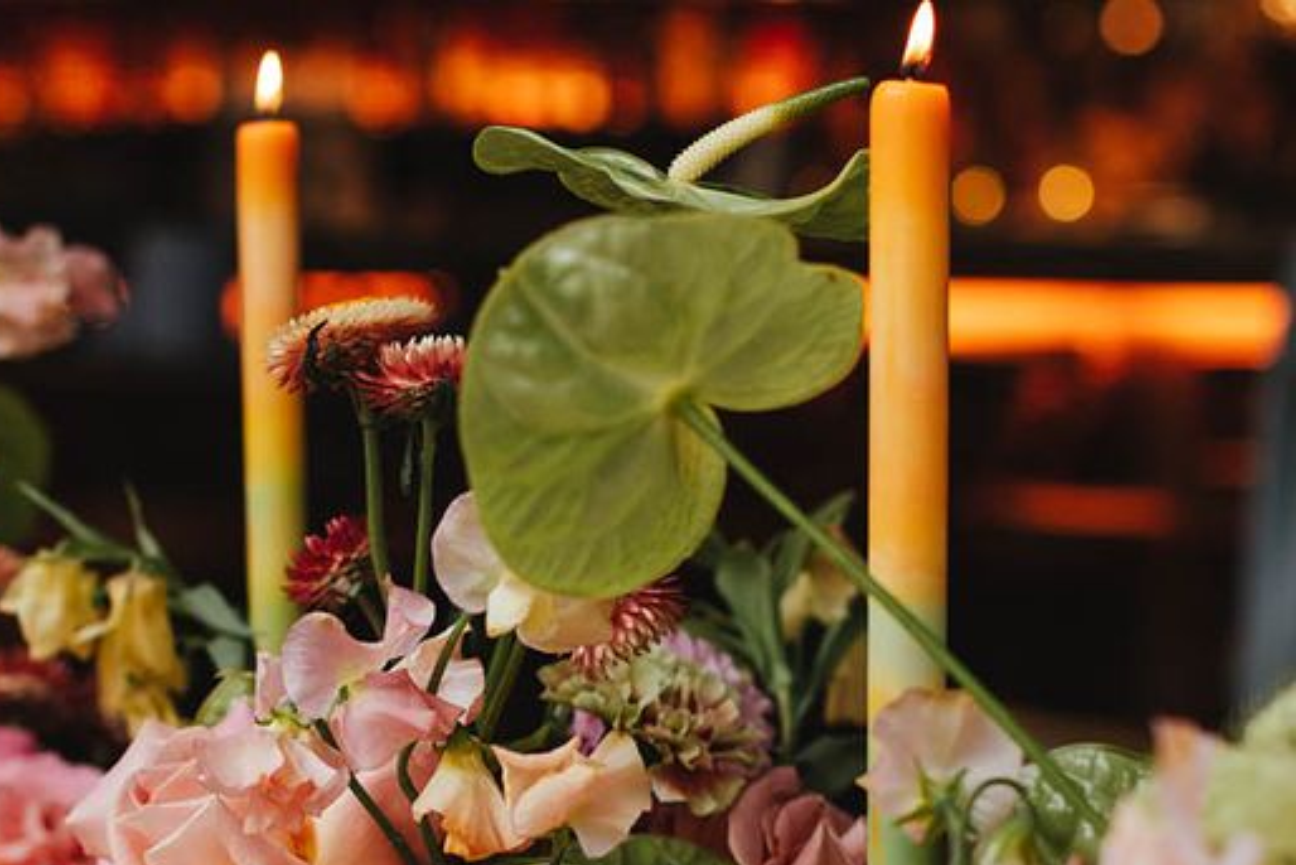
Nearer to camera: the yellow taper candle at pixel column 255, row 329, or the flower stem at pixel column 893, row 611? That would be the flower stem.
